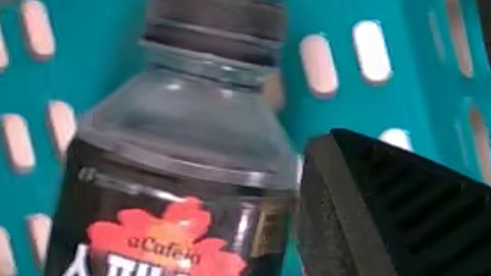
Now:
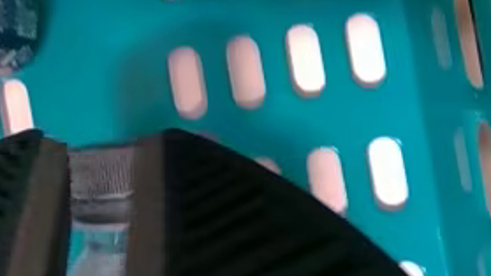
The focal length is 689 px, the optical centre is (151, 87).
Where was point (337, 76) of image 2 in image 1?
out of view
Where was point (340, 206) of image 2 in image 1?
[331, 87]
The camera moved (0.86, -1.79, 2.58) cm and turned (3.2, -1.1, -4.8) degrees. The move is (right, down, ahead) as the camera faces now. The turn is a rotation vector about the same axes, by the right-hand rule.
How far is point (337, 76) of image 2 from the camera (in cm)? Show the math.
Same point in image 1: out of view, so can't triangulate
Depth ≈ 20.5 cm
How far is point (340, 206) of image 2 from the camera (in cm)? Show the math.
Same point in image 1: (331, 87)
Lens distortion: small
Without the rotation = (331, 87) rotated by (-3.2, 1.1, 4.8) degrees = (343, 141)
Disparity in y = 141 - 206 = -65 px
Pixels from centre = 141 - 87 = 54 px
Depth = (focal length × move down - pixels from centre × move ahead) / disparity = (689 × (-1.79) - 54 × 2.58) / (-65) = (-1233.31 - 139.32) / (-65) = -1372.63 / (-65) = 21.1 cm
